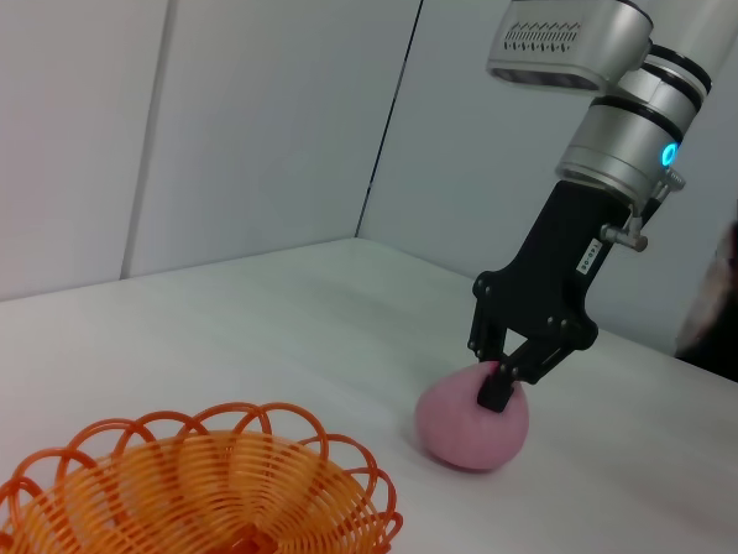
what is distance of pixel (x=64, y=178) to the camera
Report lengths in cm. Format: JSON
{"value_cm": 49.7}
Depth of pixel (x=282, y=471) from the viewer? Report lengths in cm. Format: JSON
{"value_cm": 35.1}
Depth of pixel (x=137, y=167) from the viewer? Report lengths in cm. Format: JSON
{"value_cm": 54.9}
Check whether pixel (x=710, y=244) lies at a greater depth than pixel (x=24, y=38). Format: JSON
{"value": true}
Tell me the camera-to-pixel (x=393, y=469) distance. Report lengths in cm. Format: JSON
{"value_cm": 42.5}
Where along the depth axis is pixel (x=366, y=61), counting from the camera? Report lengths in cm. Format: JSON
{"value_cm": 77.3}
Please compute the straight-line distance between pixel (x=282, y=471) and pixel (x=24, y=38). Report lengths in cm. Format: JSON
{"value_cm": 29.0}
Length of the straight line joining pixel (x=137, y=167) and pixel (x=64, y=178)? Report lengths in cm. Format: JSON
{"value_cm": 6.3}
